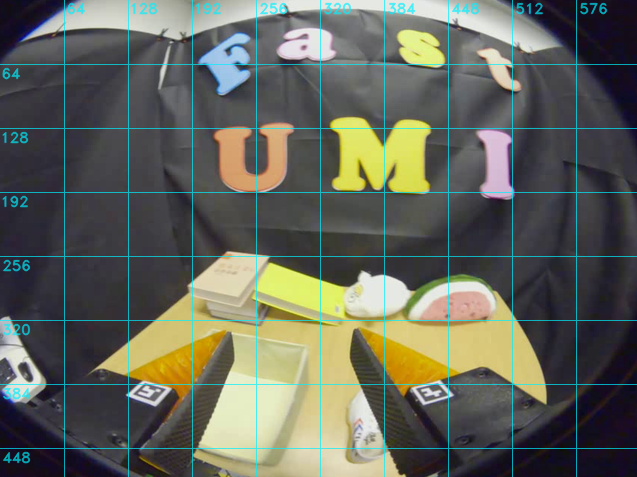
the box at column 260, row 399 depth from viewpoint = 365 millimetres
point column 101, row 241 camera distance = 641 millimetres
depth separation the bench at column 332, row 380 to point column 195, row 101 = 319 millimetres
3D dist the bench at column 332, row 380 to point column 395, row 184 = 685 millimetres
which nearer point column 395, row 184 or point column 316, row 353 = Point column 316, row 353
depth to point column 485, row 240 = 775 millimetres
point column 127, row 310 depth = 738 millimetres
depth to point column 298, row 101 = 714 millimetres
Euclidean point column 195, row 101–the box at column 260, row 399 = 1173 millimetres
